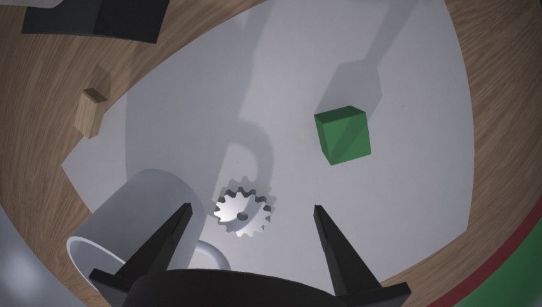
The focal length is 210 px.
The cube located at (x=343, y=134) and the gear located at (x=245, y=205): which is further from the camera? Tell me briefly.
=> The gear, I'd say.
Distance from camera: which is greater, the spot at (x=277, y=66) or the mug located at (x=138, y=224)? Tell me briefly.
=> The spot at (x=277, y=66) is deeper.
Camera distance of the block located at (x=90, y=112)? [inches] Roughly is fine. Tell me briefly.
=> 5 in or so.
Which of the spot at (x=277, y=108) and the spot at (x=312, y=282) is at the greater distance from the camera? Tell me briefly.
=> That's the spot at (x=312, y=282).
